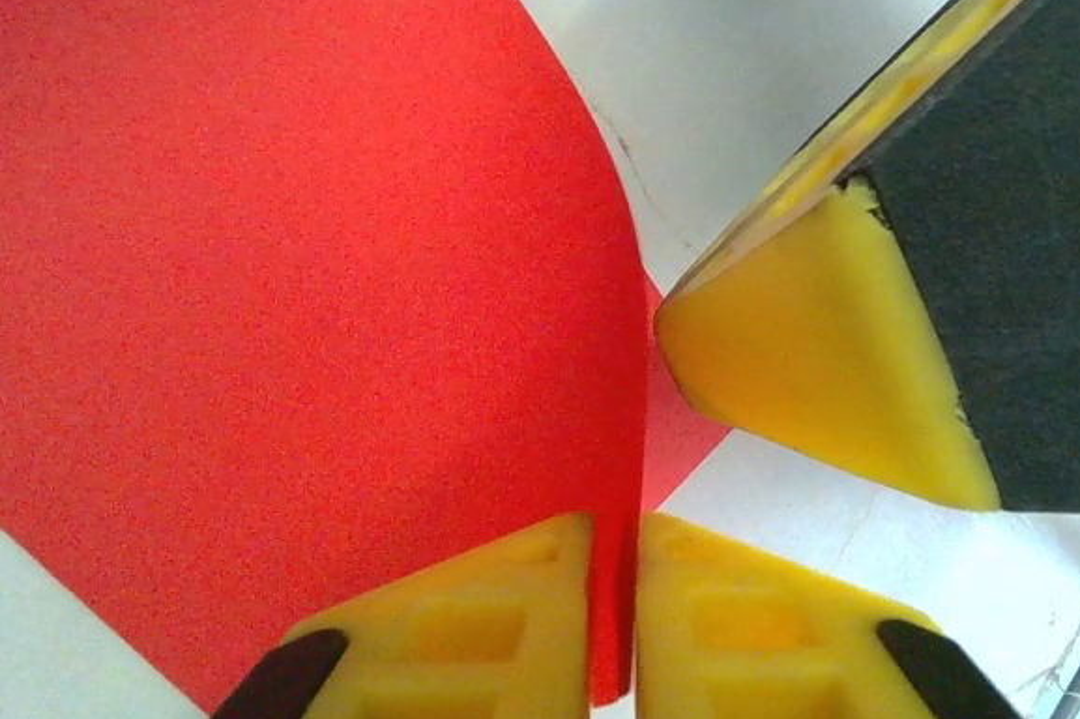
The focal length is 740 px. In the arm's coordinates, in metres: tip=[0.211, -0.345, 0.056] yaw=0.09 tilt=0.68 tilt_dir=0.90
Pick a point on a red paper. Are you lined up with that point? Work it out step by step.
Red paper: pixel (322, 309)
Where the gripper would land, going straight down: (499, 481)
Gap right in the image: about -0.029 m
Gap up in the image: about 0.031 m
Image right, in the arm's axes = (cos(yaw), sin(yaw)) = (cos(0.09), sin(0.09)) = (0.996, 0.090)
Image up, in the arm's axes = (-sin(yaw), cos(yaw)) = (-0.090, 0.996)
Move = gap right * image right + gap up * image up = -0.029 * (0.996, 0.090) + 0.031 * (-0.090, 0.996) = (-0.032, 0.028) m
Target = tip + move = (0.211, -0.345) + (-0.032, 0.028) = (0.179, -0.317) m
Distance to move = sqrt((-0.032)^2 + 0.028^2) = 0.043 m
Lined up (within 0.02 m)? 0.043 >= 0.02, so no
